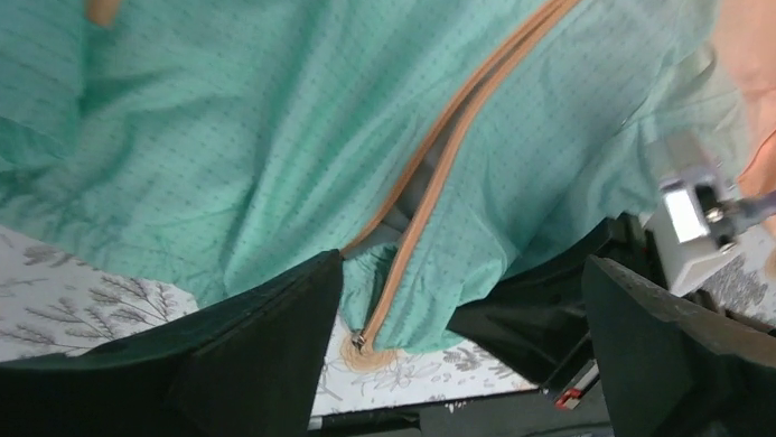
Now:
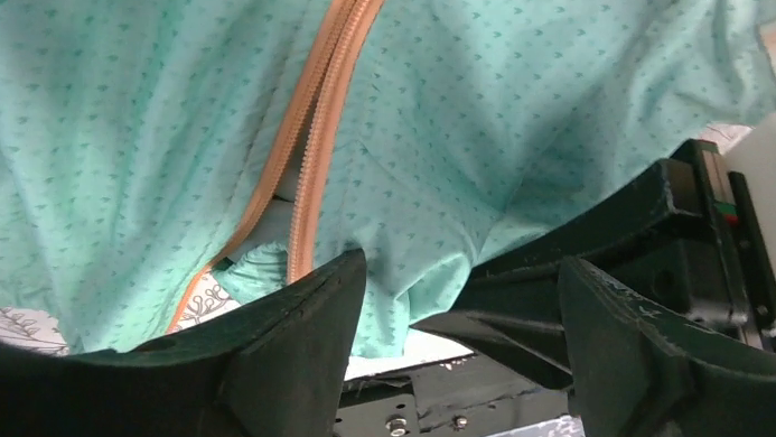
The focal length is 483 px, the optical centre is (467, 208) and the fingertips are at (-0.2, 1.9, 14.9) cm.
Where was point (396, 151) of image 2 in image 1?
[473, 199]
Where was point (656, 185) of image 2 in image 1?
[604, 227]
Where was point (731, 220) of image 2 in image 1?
[644, 248]
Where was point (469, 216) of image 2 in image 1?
[506, 245]
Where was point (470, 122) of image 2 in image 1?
[508, 191]
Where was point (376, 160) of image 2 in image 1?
[463, 201]
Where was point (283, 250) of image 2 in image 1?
[390, 246]
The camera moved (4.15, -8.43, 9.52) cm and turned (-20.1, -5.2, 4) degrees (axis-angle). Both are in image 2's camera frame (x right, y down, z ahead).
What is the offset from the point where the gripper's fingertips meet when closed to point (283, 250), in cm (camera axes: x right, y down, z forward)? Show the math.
In image 1: (390, 246)
Lens distortion: small
Corrected for the turn = (390, 246) rotated by (20.1, 5.2, -4) degrees = (430, 78)
Shift in y = 78 - 250 = -172 px
Pixels from centre = 78 - 208 = -130 px
Depth = (focal length · move down - pixels from centre · move ahead) / shift = (483 · (-8.43) - (-130) · 9.52) / (-172) = (-4071.69 - (-1237.6)) / (-172) = -2834.09 / (-172) = 16.5 cm
Right of the camera = (x - centre x) · depth / focal length = (283 - 467) · 16.5 / 483 = -6.3 cm
Down from the camera = (y - centre y) · depth / focal length = (250 - 208) · 16.5 / 483 = 1.4 cm
From the fingertips = (right, down, depth) - fingertips = (-6.3, 1.4, 16.5) - (-0.2, 1.9, 14.9) = (-6.1, -0.5, 1.6) cm
Between the fingers? no
